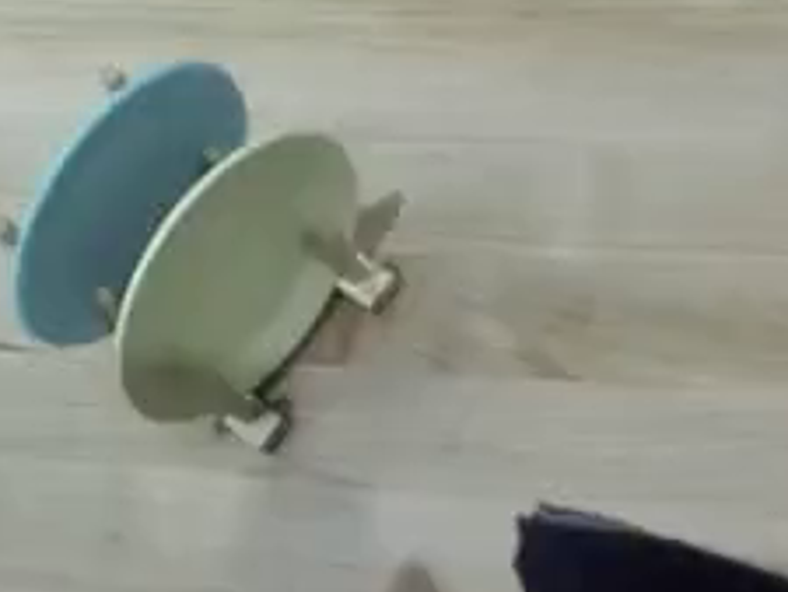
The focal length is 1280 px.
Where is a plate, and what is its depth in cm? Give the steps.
Position in the image: (176, 117)
Edge pixels: (26, 326), (212, 63)
Size in pixels = sqrt((212 - 26)**2 + (326 - 63)**2) = 322 px
Physical size ~ 10.7 cm
Distance = focal length * physical size / size in pixels = 1280 * 10.7 / 322 = 42.5 cm
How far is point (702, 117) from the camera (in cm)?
47.6
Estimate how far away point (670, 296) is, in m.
0.469
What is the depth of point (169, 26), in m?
0.537
